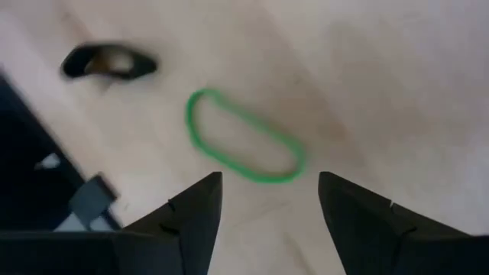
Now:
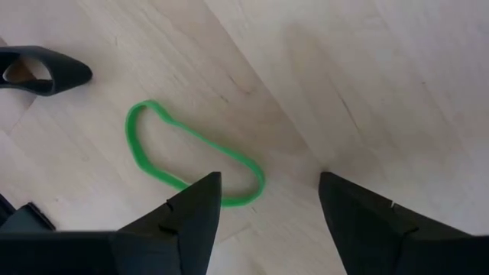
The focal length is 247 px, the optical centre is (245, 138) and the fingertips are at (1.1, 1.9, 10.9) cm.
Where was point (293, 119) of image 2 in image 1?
[334, 106]
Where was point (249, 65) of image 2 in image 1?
[296, 57]
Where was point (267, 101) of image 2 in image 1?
[311, 90]
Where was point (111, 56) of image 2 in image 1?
[178, 49]
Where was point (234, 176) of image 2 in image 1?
[276, 156]
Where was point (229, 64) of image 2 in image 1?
[279, 56]
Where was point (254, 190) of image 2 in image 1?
[293, 170]
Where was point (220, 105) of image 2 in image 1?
[269, 93]
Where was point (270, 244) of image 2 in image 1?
[305, 220]
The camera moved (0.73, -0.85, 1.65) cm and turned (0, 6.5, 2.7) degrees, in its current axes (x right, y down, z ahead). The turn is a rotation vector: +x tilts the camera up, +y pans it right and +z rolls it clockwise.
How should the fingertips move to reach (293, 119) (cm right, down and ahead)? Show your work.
Match in image 1: (334, 106)
Lens distortion: small
Corrected for the turn = (334, 106) rotated by (0, -6.5, -2.7) degrees = (302, 104)
Disparity in y = 104 - 119 = -15 px
Pixels from centre = 104 - 138 = -34 px
Depth = (focal length · move down - pixels from centre · move ahead) / disparity = (247 · (-0.85) - (-34) · 1.65) / (-15) = (-209.95 - (-56.1)) / (-15) = -153.85 / (-15) = 10.3 cm
Right of the camera = (x - centre x) · depth / focal length = (293 - 245) · 10.3 / 247 = 2.0 cm
Down from the camera = (y - centre y) · depth / focal length = (119 - 138) · 10.3 / 247 = -0.8 cm
From the fingertips = (right, down, depth) - fingertips = (2.0, -0.8, 10.3) - (1.1, 1.9, 10.9) = (0.9, -2.7, -0.6) cm
Between the fingers? no
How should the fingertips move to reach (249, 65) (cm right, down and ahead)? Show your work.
Match in image 1: (296, 57)
Lens distortion: small
Corrected for the turn = (296, 57) rotated by (0, -6.5, -2.7) degrees = (264, 57)
Disparity in x = 264 - 249 = 15 px
Pixels from centre = 264 - 245 = 19 px
Depth = (focal length · move right - pixels from centre · move ahead) / disparity = (247 · 0.73 - 19 · 1.65) / 15 = (180.31 - 31.35) / 15 = 148.96 / 15 = 9.9 cm
Right of the camera = (x - centre x) · depth / focal length = (249 - 245) · 9.9 / 247 = 0.2 cm
Down from the camera = (y - centre y) · depth / focal length = (65 - 138) · 9.9 / 247 = -2.9 cm
From the fingertips = (right, down, depth) - fingertips = (0.2, -2.9, 9.9) - (1.1, 1.9, 10.9) = (-0.9, -4.8, -1.0) cm
Between the fingers? no
